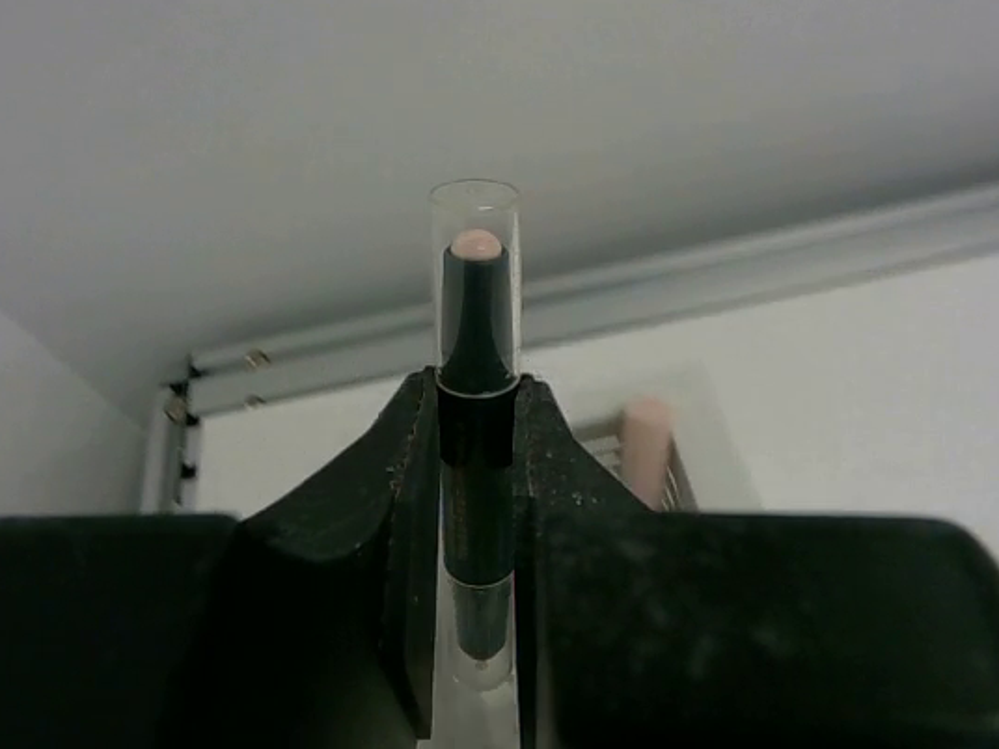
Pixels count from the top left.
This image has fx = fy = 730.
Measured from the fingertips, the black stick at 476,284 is 31 millimetres away.
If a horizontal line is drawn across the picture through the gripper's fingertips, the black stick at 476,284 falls above it.
